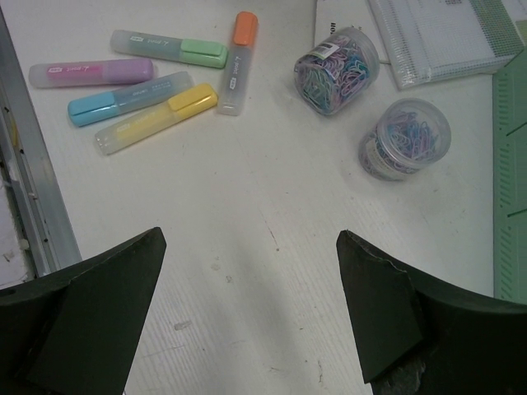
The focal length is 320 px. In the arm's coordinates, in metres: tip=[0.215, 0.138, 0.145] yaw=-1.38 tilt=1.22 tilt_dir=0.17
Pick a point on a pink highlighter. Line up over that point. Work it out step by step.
Pink highlighter: at (128, 70)
Spot straight below the gripper: (248, 271)
Gap right in the picture ≈ -0.119 m
Gap up in the picture ≈ 0.185 m
Picture right, in the arm's axes = (cos(yaw), sin(yaw)) = (cos(-1.38), sin(-1.38)) = (0.190, -0.982)
Picture up, in the arm's axes = (-sin(yaw), cos(yaw)) = (0.982, 0.190)
Move = gap right · picture right + gap up · picture up = -0.119 · (0.190, -0.982) + 0.185 · (0.982, 0.190) = (0.159, 0.152) m
Goal = tip + move = (0.215, 0.138) + (0.159, 0.152) = (0.374, 0.290) m
Distance to move = √(0.159² + 0.152²) = 0.220 m
Lined up before the move (within 0.02 m)? 0.220 ≥ 0.02, so no
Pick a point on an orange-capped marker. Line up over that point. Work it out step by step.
Orange-capped marker: at (240, 53)
Spot straight below the gripper: (248, 271)
Gap right in the picture ≈ -0.013 m
Gap up in the picture ≈ 0.210 m
Picture right, in the arm's axes = (cos(yaw), sin(yaw)) = (cos(-1.38), sin(-1.38)) = (0.190, -0.982)
Picture up, in the arm's axes = (-sin(yaw), cos(yaw)) = (0.982, 0.190)
Move = gap right · picture right + gap up · picture up = -0.013 · (0.190, -0.982) + 0.210 · (0.982, 0.190) = (0.204, 0.053) m
Goal = tip + move = (0.215, 0.138) + (0.204, 0.053) = (0.419, 0.191) m
Distance to move = √(0.204² + 0.053²) = 0.211 m
Lined up before the move (within 0.02 m)? 0.211 ≥ 0.02, so no
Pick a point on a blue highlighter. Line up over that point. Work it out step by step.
Blue highlighter: at (92, 109)
Spot straight below the gripper: (248, 271)
Gap right in the picture ≈ -0.148 m
Gap up in the picture ≈ 0.143 m
Picture right, in the arm's axes = (cos(yaw), sin(yaw)) = (cos(-1.38), sin(-1.38)) = (0.190, -0.982)
Picture up, in the arm's axes = (-sin(yaw), cos(yaw)) = (0.982, 0.190)
Move = gap right · picture right + gap up · picture up = -0.148 · (0.190, -0.982) + 0.143 · (0.982, 0.190) = (0.112, 0.173) m
Goal = tip + move = (0.215, 0.138) + (0.112, 0.173) = (0.327, 0.311) m
Distance to move = √(0.112² + 0.173²) = 0.206 m
Lined up before the move (within 0.02 m)? 0.206 ≥ 0.02, so no
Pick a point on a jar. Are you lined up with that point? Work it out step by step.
Jar: at (339, 69)
Spot straight below the gripper: (248, 271)
Gap right in the picture ≈ 0.074 m
Gap up in the picture ≈ 0.166 m
Picture right, in the arm's axes = (cos(yaw), sin(yaw)) = (cos(-1.38), sin(-1.38)) = (0.190, -0.982)
Picture up, in the arm's axes = (-sin(yaw), cos(yaw)) = (0.982, 0.190)
Move = gap right · picture right + gap up · picture up = 0.074 · (0.190, -0.982) + 0.166 · (0.982, 0.190) = (0.177, -0.041) m
Goal = tip + move = (0.215, 0.138) + (0.177, -0.041) = (0.392, 0.097) m
Distance to move = √(0.177² + (-0.041)²) = 0.182 m
Lined up (within 0.02 m)? 0.182 ≥ 0.02, so no
